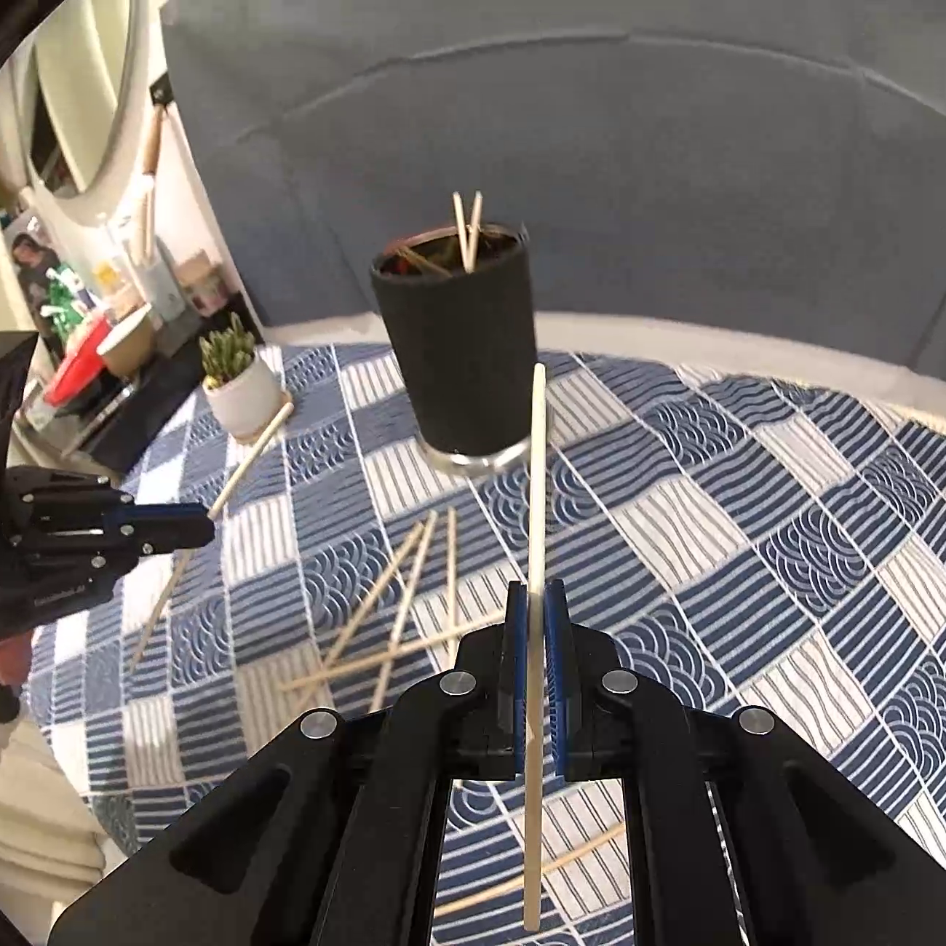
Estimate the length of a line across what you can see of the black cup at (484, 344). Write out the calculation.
True size ≈ 9.5 cm
Edges: (400, 368), (534, 331)
Size in the image = √((534 - 400)² + (368 - 331)²) = 139 px
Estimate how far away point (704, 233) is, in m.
0.358
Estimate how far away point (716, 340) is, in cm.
44.6
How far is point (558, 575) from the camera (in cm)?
28.6
